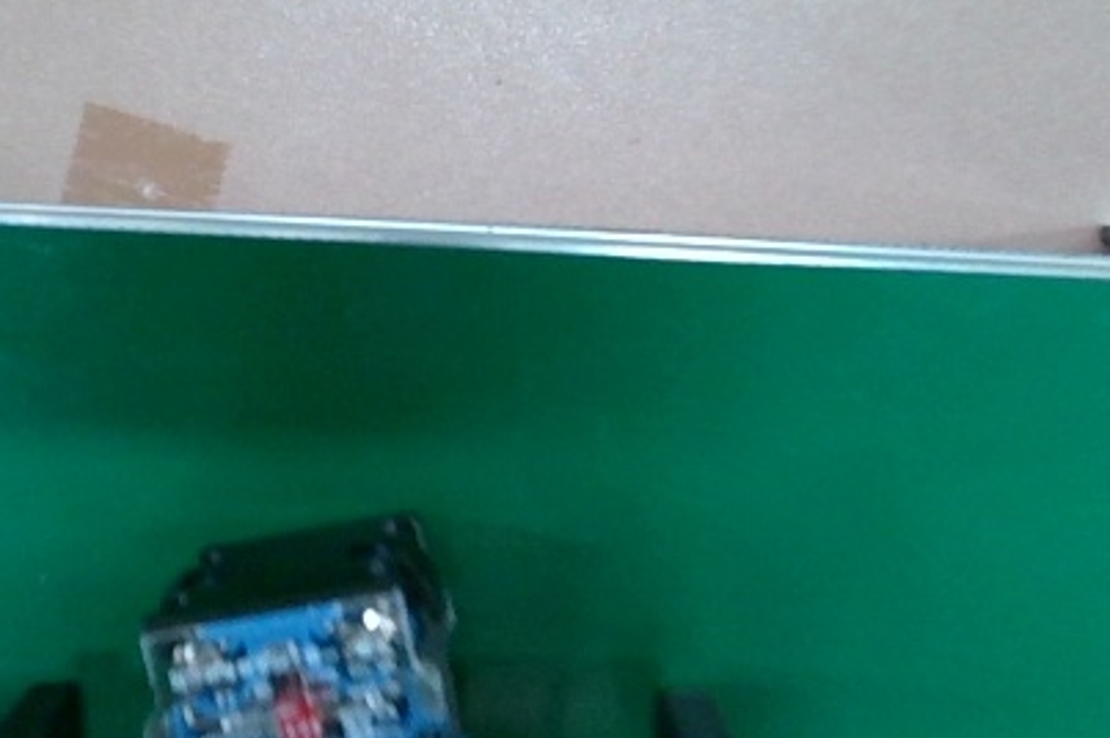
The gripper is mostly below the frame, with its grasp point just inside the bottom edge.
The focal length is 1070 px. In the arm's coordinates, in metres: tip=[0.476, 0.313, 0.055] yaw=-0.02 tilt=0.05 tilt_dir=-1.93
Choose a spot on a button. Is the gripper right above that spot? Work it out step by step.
Button: pixel (304, 736)
Where the gripper would land: (377, 725)
Offset right in the image ≈ -0.005 m
Offset up in the image ≈ 0.021 m
Image right, in the arm's axes = (cos(yaw), sin(yaw)) = (cos(-0.02), sin(-0.02)) = (1.000, -0.020)
Image up, in the arm's axes = (-sin(yaw), cos(yaw)) = (0.020, 1.000)
Move = offset right × image right + offset up × image up = -0.005 × (1.000, -0.020) + 0.021 × (0.020, 1.000) = (-0.005, 0.021) m
New position = tip + move = (0.476, 0.313) + (-0.005, 0.021) = (0.471, 0.334) m
Length of the move = √((-0.005)² + 0.021²) = 0.022 m
Lined up (within 0.02 m)? 0.022 ≥ 0.02, so no
